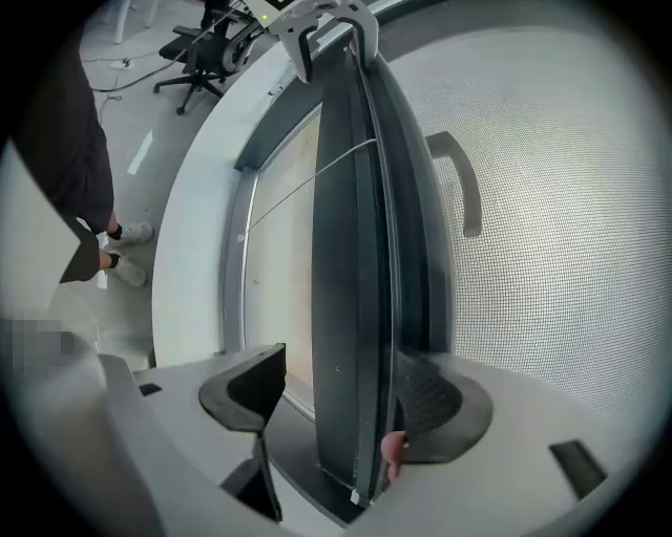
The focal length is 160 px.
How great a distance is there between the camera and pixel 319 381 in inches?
6.01

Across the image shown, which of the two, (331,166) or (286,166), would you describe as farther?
(286,166)

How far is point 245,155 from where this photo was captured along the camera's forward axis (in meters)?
0.56

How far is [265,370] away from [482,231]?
202mm

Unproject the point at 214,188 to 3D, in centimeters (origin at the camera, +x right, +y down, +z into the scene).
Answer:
(-56.2, -36.8, 56.1)

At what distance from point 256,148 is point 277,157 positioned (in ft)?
0.34

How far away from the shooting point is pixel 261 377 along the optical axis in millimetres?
77

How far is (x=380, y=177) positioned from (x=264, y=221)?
0.56 meters

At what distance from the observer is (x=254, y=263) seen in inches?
23.11

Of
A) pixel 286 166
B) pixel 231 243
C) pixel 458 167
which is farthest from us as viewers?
pixel 231 243

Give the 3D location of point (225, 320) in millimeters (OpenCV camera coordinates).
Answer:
(-460, 205, 543)

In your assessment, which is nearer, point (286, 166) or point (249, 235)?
point (286, 166)

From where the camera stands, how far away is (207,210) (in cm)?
54.3

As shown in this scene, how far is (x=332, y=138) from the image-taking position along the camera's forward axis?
166 mm

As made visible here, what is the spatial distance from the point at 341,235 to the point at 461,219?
0.376 feet

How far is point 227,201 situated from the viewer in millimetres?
600

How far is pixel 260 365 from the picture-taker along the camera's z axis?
7.8 cm
